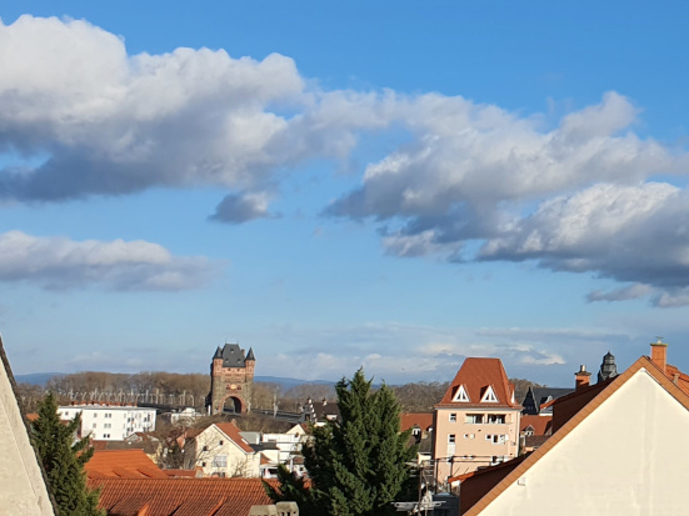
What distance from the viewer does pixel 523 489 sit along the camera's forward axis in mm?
20625

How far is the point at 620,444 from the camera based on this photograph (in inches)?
805

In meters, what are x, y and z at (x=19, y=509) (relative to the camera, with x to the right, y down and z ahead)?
(-4.57, 3.54, 14.84)

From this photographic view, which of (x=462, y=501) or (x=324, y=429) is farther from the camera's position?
(x=324, y=429)

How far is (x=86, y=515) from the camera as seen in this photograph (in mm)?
28126

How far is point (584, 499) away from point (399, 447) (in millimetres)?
12455

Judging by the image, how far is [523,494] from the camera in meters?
20.6

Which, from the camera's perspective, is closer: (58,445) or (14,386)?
(14,386)

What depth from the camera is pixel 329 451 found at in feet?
106

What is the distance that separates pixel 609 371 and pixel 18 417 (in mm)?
49223

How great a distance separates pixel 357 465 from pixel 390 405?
233 centimetres

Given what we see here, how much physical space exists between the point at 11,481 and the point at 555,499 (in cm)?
1067

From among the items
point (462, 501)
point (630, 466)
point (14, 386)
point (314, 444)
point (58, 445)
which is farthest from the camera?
point (314, 444)

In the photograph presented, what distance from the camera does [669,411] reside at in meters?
20.2

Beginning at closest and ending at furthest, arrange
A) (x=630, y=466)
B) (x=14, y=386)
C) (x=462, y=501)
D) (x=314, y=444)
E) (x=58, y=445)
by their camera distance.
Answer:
(x=14, y=386) → (x=630, y=466) → (x=462, y=501) → (x=58, y=445) → (x=314, y=444)

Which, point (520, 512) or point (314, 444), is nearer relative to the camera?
point (520, 512)

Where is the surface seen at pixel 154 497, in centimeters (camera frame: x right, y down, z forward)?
(-747, 945, 4132)

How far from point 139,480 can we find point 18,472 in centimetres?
2881

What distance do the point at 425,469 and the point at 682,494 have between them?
39.7 ft

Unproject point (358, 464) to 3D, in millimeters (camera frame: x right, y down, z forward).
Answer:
(423, 6300, 31881)

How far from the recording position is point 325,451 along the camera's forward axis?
107 feet

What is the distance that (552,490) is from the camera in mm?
20574

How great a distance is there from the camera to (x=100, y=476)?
46553 millimetres
